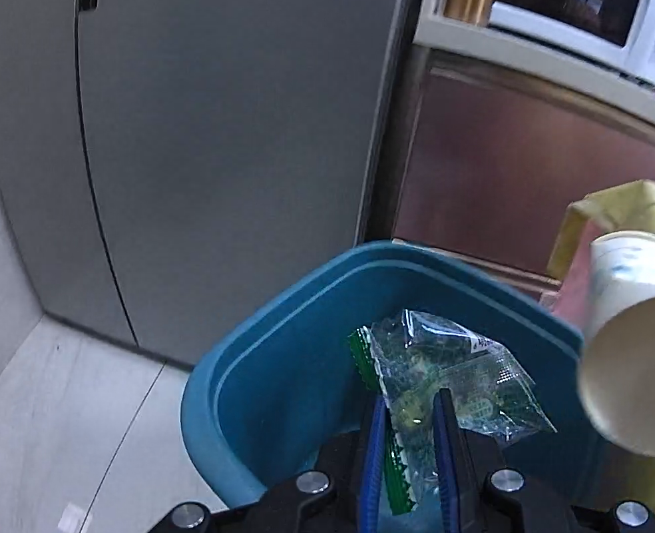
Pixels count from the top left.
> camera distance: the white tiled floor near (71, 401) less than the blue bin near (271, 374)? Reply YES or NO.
NO
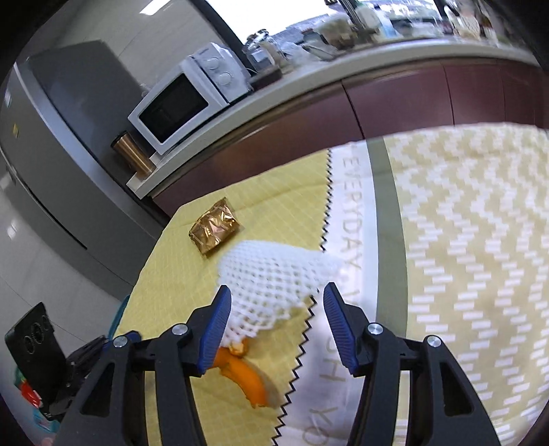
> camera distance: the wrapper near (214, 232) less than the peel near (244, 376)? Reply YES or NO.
NO
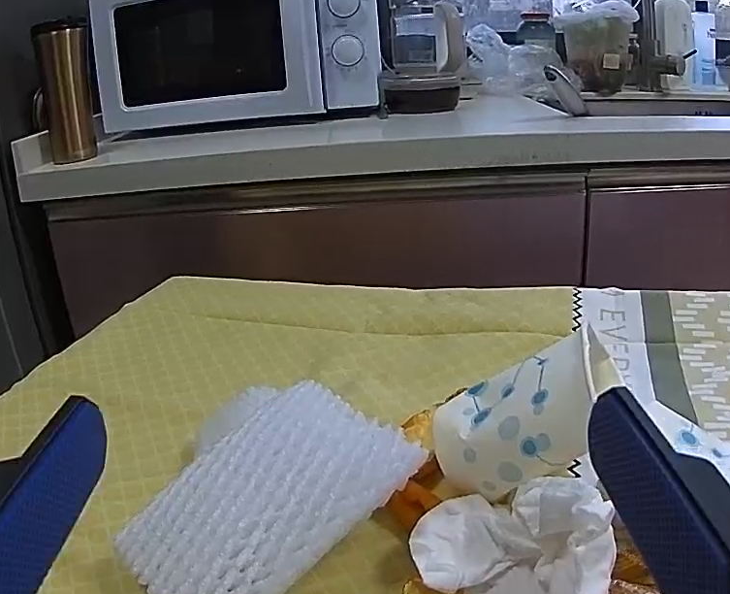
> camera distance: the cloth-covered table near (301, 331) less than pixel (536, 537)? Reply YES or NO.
NO
